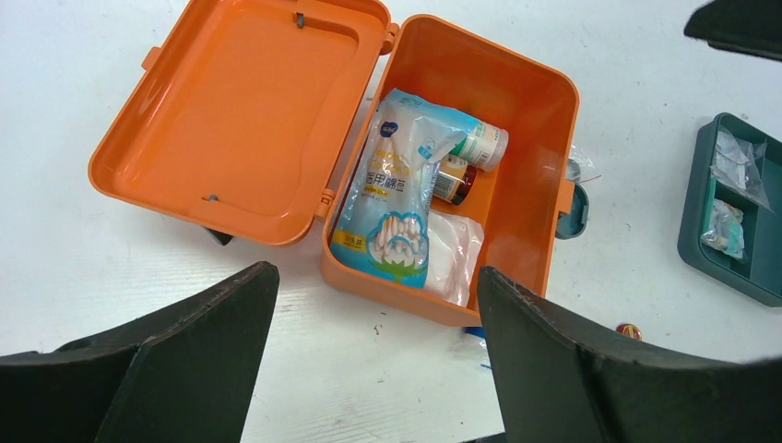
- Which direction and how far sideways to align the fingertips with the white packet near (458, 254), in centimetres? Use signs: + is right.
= 7.0
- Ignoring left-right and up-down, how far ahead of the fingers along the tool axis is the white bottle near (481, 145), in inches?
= 8.9
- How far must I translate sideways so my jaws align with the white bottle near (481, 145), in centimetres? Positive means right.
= 9.3
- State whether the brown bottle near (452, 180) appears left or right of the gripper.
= right
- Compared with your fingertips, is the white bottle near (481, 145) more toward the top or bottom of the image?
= top
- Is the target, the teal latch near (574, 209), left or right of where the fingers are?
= right
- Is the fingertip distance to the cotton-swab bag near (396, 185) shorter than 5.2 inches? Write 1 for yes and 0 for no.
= 0
